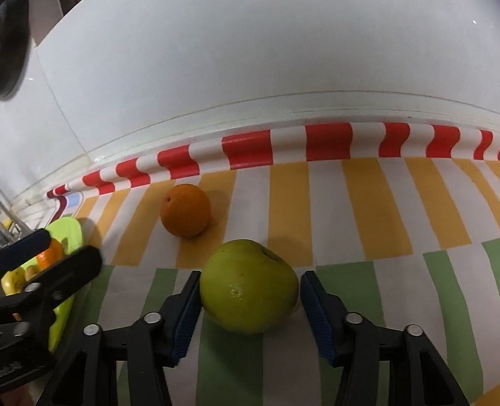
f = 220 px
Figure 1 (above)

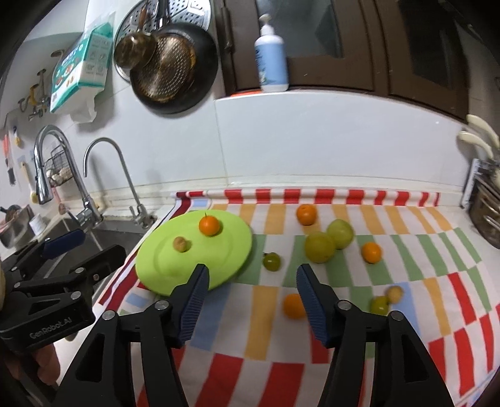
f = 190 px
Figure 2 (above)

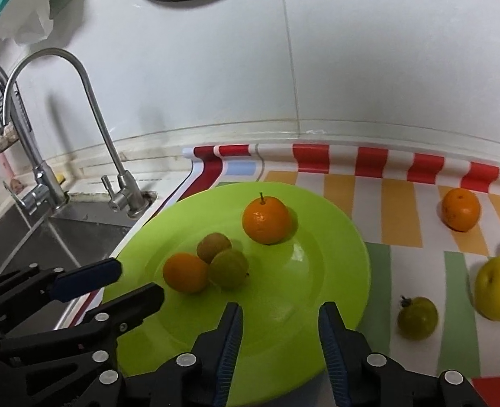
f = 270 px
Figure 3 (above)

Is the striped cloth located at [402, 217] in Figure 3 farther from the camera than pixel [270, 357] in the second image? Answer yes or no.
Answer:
Yes
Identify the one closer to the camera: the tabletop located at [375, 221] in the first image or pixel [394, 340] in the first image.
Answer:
Pixel [394, 340] in the first image
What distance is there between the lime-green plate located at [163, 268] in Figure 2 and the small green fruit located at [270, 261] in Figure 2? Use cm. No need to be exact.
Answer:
19 centimetres
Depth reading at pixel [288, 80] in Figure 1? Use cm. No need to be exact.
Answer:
17 centimetres
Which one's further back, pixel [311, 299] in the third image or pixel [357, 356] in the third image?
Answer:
Pixel [311, 299] in the third image
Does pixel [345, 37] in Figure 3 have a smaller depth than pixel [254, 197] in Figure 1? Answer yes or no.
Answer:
No
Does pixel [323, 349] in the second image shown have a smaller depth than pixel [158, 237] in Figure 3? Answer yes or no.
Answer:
Yes
